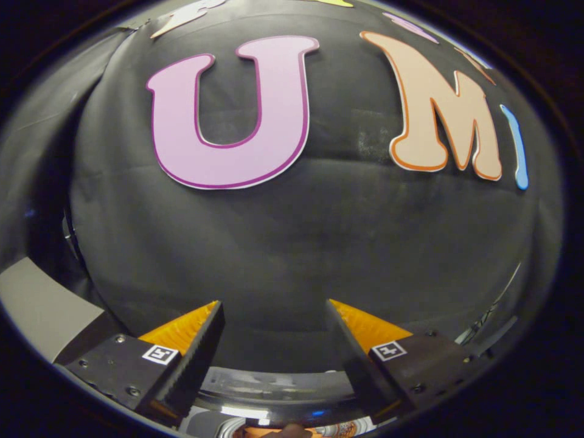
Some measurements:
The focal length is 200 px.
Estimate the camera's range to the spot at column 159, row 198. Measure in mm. Depth: 251 mm.
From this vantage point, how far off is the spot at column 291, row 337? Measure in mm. Around 301 mm.
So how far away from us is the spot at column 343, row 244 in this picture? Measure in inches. Looks like 9.8 in.
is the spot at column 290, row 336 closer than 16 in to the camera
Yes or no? Yes.
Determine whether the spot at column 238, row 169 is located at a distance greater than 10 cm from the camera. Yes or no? Yes.
